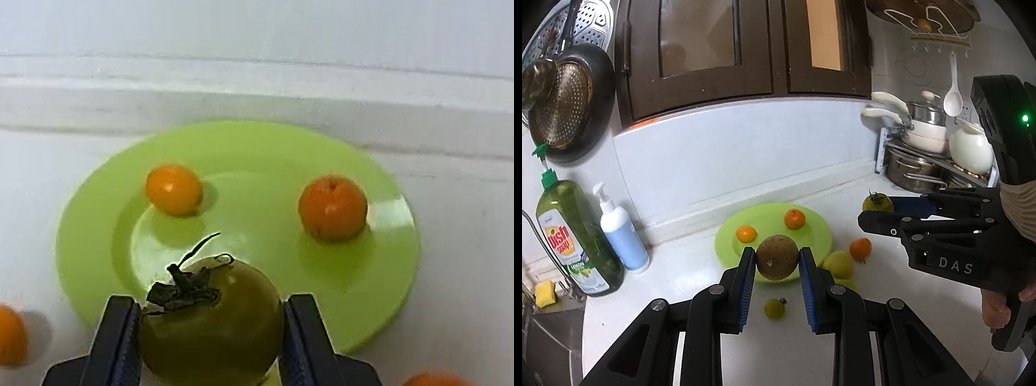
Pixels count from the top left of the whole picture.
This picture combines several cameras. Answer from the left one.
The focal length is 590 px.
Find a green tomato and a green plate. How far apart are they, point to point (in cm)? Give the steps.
Green tomato: at (213, 331), depth ≈ 10.2 cm
Green plate: at (383, 252), depth ≈ 33.4 cm
Difference across the image ≈ 10.5 cm
Depth difference = 33.4 − 10.2 = 23.2 cm
Straight-line distance = √(difference across the image² + depth difference²) = √(10.5² + 23.2²) = 25.5 cm
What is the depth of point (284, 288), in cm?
33.0
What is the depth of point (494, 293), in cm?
32.3
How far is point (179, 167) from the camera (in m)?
0.379
